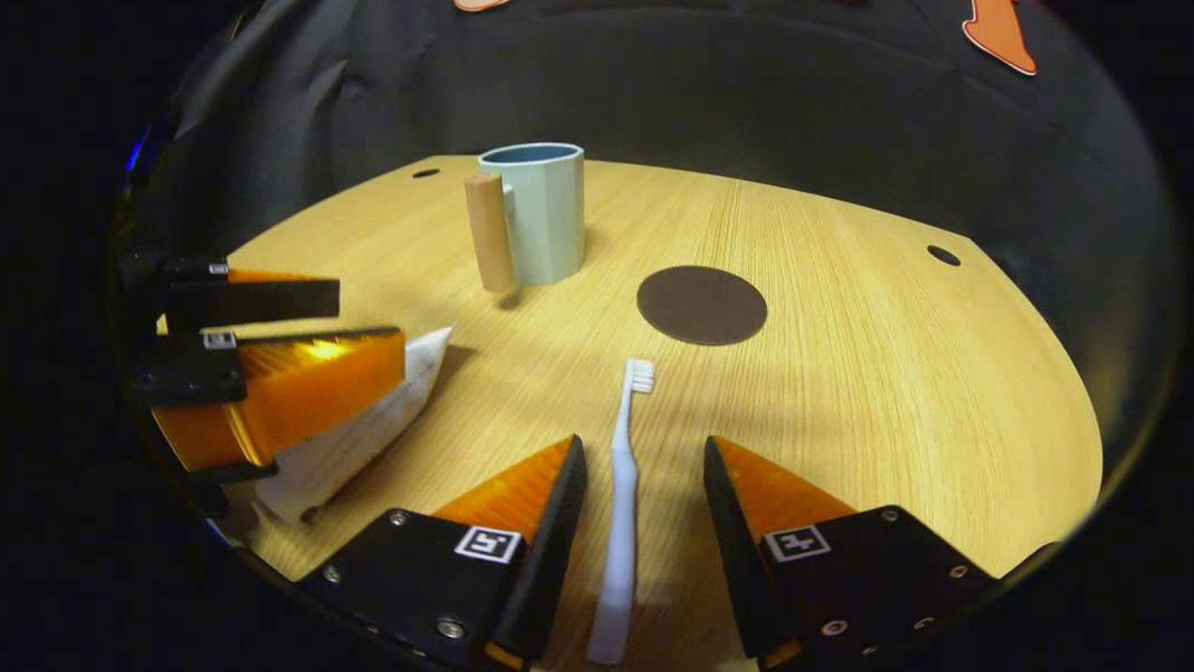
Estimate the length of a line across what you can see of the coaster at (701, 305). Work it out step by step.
Real span: about 8.7 cm
Edge pixels: (638, 305), (766, 305)
Span in pixels = 766 - 638 = 128 px
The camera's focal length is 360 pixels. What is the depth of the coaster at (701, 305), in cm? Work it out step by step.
Distance from the camera = focal length * real span / span in pixels = 360 * 8.7 / 128 = 24.5 cm
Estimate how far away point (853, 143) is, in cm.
39.0
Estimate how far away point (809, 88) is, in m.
0.36
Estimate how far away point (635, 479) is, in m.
0.13
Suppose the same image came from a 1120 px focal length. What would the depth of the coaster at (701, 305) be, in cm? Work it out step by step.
Distance from the camera = focal length * real span / span in pixels = 1120 * 8.7 / 128 = 76.1 cm
